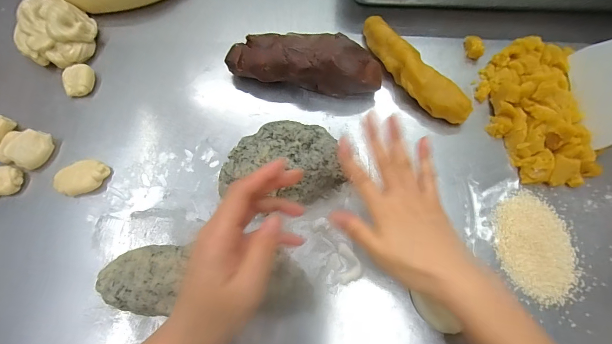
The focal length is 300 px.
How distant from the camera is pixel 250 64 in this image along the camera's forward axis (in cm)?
38.0

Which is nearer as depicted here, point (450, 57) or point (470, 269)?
point (470, 269)

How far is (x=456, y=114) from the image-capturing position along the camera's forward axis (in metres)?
0.363

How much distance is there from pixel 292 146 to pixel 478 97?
0.257 metres

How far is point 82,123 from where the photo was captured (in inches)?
15.34

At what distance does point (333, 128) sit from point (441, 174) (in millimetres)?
144

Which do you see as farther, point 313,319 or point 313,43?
point 313,43

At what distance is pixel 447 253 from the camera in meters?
0.244

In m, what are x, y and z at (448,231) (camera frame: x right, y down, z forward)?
(0.123, 0.052, 0.259)

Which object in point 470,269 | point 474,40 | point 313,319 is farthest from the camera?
point 474,40

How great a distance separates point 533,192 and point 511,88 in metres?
0.126

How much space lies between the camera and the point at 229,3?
46.0cm

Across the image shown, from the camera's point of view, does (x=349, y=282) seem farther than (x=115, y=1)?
No

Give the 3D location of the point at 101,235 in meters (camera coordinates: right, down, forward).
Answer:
(-0.233, 0.072, 0.341)

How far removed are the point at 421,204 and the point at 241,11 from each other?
0.385 metres

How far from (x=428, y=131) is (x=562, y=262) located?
0.199 m

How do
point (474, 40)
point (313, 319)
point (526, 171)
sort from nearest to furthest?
point (313, 319) < point (526, 171) < point (474, 40)

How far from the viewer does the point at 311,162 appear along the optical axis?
32.6 centimetres

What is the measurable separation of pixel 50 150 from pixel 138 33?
0.687 ft

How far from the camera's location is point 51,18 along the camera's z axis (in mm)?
406

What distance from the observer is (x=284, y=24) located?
0.447 metres

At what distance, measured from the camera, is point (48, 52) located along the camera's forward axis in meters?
0.407

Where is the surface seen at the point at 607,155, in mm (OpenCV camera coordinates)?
(362, -19, 359)
